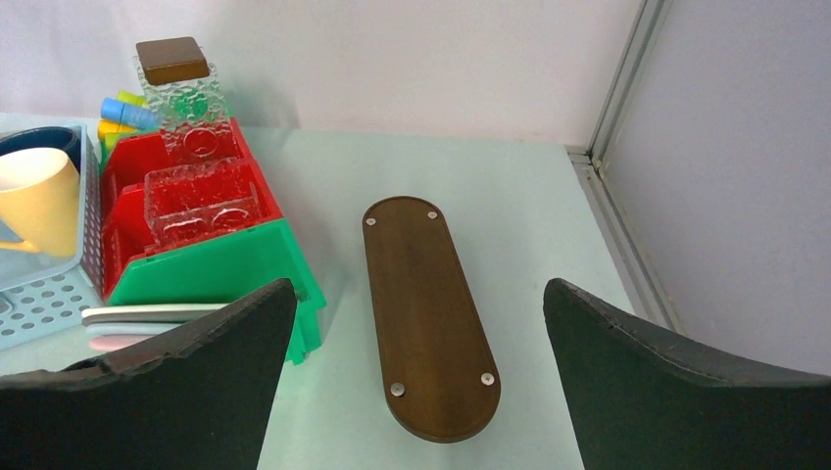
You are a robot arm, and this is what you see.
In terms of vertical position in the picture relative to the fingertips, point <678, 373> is further down.
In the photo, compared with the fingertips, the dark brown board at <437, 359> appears lower.
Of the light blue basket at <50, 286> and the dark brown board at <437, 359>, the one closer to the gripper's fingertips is the dark brown board.
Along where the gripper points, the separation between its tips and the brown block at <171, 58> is 350mm.
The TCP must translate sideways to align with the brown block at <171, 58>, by 265mm left.
